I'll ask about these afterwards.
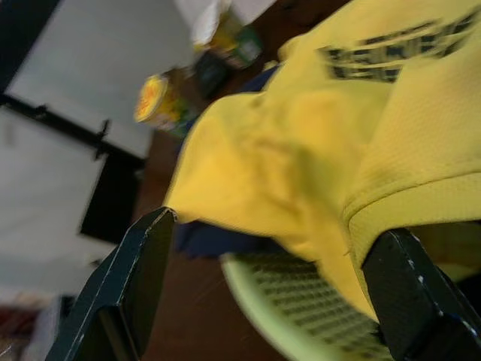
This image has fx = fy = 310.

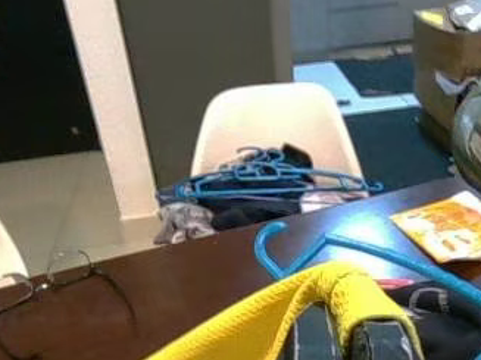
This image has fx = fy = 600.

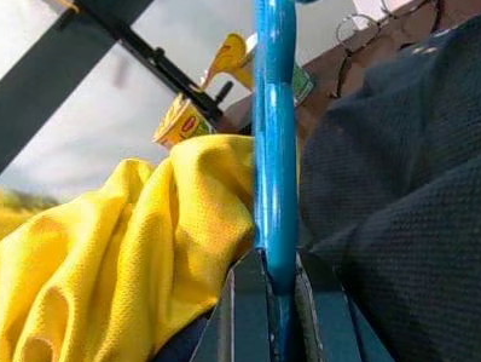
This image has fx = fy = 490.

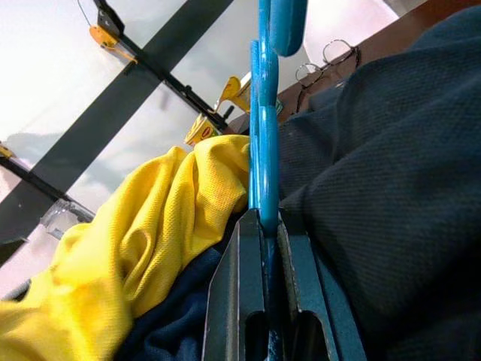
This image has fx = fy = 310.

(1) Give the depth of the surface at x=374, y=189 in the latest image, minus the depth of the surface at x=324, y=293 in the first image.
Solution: -15.5 centimetres
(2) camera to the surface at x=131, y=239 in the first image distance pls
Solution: 8.3 centimetres
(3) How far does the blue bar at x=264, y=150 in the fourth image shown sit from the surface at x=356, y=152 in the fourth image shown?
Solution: 2.7 centimetres
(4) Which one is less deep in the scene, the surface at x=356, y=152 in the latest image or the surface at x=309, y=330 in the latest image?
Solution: The surface at x=309, y=330 in the latest image
